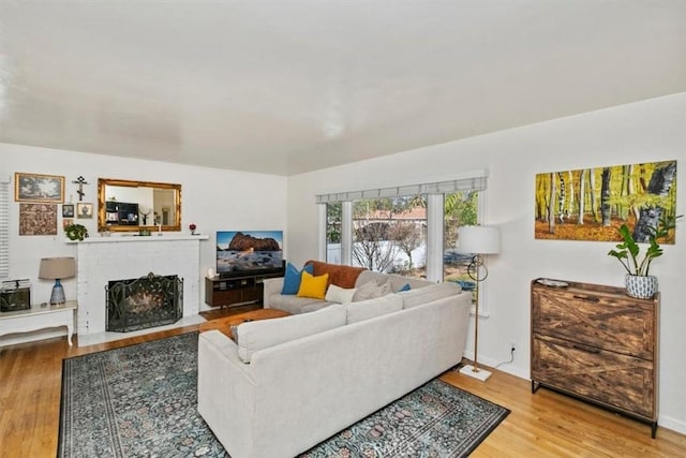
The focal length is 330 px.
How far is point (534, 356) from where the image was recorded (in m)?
2.87

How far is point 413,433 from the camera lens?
2.33 meters

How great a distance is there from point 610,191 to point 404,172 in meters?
2.16

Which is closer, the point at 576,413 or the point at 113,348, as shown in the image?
the point at 576,413

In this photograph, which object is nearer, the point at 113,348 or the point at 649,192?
the point at 649,192

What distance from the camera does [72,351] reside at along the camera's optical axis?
3.77m

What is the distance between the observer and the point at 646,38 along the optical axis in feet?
5.50

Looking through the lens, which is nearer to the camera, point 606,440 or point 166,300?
point 606,440

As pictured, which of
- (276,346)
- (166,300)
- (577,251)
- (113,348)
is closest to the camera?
(276,346)

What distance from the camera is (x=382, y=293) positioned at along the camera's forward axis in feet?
11.4

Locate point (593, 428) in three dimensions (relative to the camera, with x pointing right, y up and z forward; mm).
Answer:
(1859, -1481, 2426)

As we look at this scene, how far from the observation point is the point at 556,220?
2998 millimetres

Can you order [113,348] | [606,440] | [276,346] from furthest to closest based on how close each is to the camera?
[113,348], [606,440], [276,346]

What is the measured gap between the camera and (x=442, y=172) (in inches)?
153

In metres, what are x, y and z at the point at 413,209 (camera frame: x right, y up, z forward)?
(0.94, 0.26, 4.38)

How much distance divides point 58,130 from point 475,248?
172 inches

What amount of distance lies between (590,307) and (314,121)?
2765 millimetres

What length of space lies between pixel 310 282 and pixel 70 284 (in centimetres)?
320

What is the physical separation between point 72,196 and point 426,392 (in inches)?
195

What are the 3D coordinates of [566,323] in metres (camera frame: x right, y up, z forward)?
(1.83, -0.77, 2.67)

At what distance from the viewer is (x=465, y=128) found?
3256mm

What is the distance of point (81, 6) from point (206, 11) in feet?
1.78

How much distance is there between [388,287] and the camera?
3605 mm
